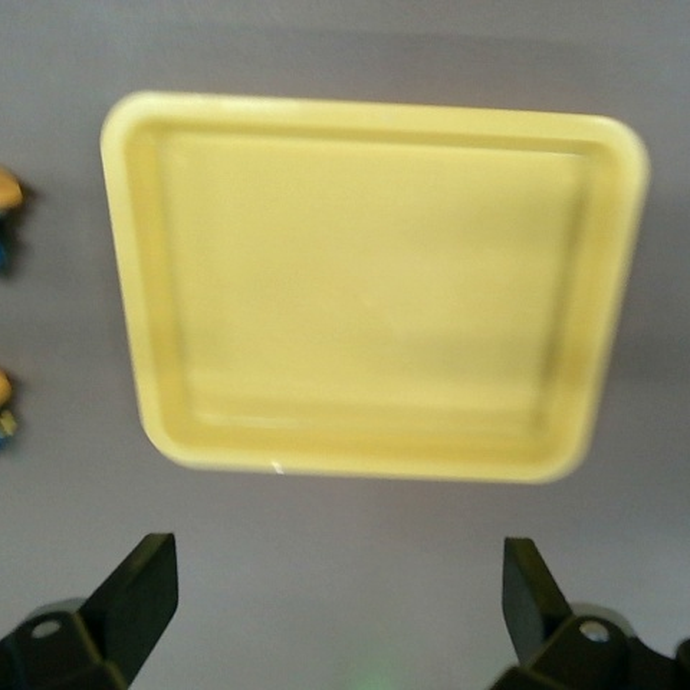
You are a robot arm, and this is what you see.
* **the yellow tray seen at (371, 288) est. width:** 34 centimeters
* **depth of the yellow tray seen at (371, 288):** 40 centimeters
